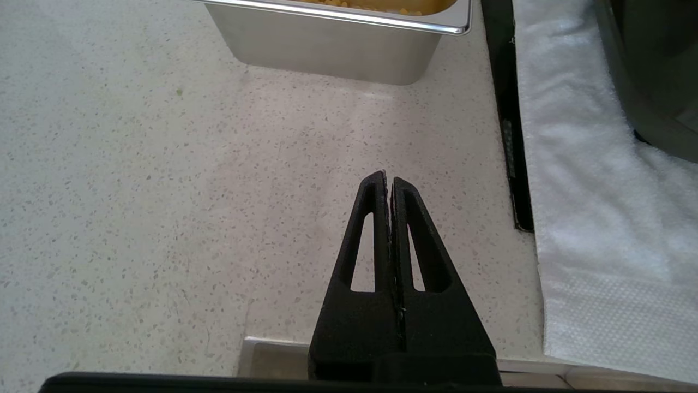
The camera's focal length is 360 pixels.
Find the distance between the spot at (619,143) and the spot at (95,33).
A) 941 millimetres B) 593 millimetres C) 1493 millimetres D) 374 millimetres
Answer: B
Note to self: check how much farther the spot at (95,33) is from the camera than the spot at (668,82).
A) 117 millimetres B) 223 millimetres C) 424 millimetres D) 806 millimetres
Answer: A
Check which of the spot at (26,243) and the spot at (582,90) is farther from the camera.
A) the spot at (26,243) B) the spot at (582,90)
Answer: B
